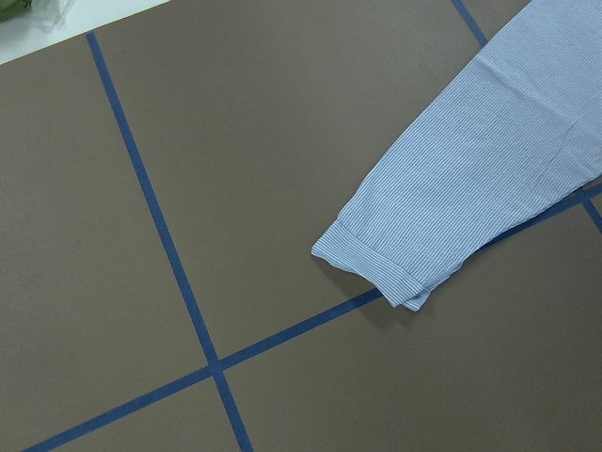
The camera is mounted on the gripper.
Prompt: For the log: distance between point (535, 268) and point (83, 236)? I need it in centimeters. Digits only.
Response: 44.4

Prompt: What's the distance to point (535, 268) from the camera position? I need it in centimeters. Digits only.
Response: 42.3

Prompt: Give the depth of point (331, 165) relative to the camera. I need it in centimeters. Digits only.
Response: 45.1

Prompt: Check: point (211, 372) nearer than 21 centimetres to camera? Reply YES or NO.
Response: NO

Prompt: Give the 3D distance separating point (84, 310) and point (384, 60). I need it in centimeters. Digits only.
Response: 40.2

Prompt: Give me the depth of point (384, 60). I need it in centimeters. Digits only.
Response: 48.2

Prompt: Less than 91 centimetres from the camera: is that where point (314, 53) is? Reply YES or NO.
Response: YES

